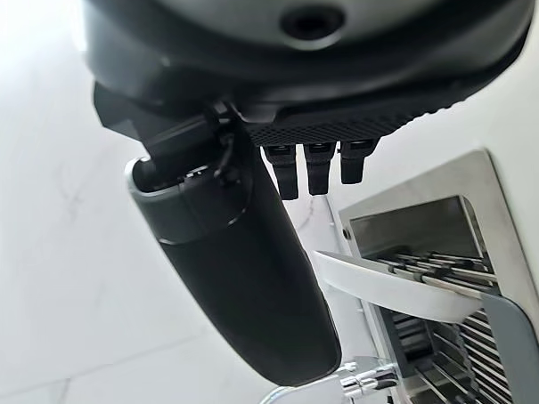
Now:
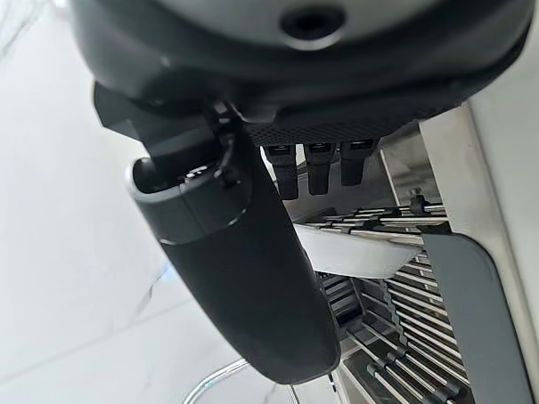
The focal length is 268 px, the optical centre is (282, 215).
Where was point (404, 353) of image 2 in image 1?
[474, 399]
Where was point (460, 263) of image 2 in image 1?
[508, 321]
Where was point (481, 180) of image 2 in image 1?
[520, 264]
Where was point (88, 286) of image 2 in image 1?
hidden
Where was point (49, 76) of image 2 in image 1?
hidden
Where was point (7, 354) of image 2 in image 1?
[131, 335]
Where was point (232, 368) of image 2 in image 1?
hidden
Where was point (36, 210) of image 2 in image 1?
hidden
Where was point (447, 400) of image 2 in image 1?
out of view
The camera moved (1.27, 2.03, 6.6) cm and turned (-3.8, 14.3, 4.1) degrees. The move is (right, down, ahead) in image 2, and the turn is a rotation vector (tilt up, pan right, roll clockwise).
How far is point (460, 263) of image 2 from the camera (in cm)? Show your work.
Match in image 1: (508, 321)
Lens distortion: small
With the camera's turn undone = (508, 321) rotated by (3.8, -14.3, -4.1) degrees = (414, 275)
Shift in x = 414 - 460 = -46 px
Pixels from centre = 414 - 282 = 132 px
Depth = (focal length * move right - pixels from centre * move ahead) / shift = (268 * 1.27 - 132 * 6.6) / (-46) = (340.36 - 871.2) / (-46) = -530.84 / (-46) = 11.5 cm
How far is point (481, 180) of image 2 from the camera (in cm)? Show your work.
Match in image 1: (520, 264)
Lens distortion: small
With the camera's turn undone = (520, 264) rotated by (3.8, -14.3, -4.1) degrees = (421, 227)
Shift in x = 421 - 481 = -60 px
Pixels from centre = 421 - 282 = 139 px
Depth = (focal length * move right - pixels from centre * move ahead) / shift = (268 * 1.27 - 139 * 6.6) / (-60) = (340.36 - 917.4) / (-60) = -577.04 / (-60) = 9.6 cm
